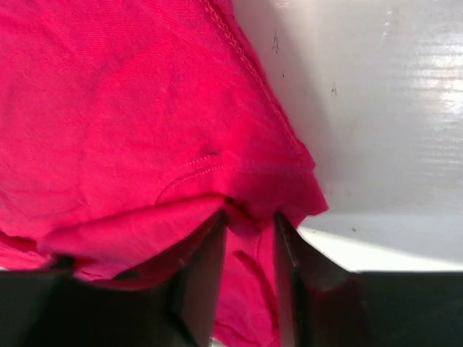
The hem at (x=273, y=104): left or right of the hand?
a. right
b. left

a. right

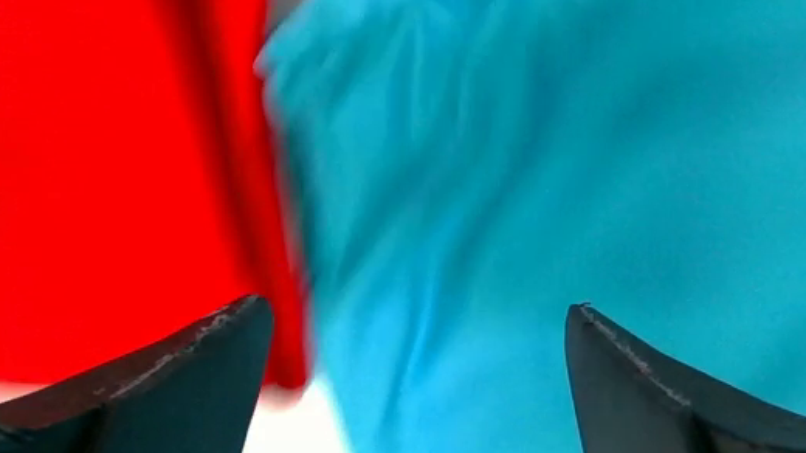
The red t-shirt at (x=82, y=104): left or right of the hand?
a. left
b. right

a. left

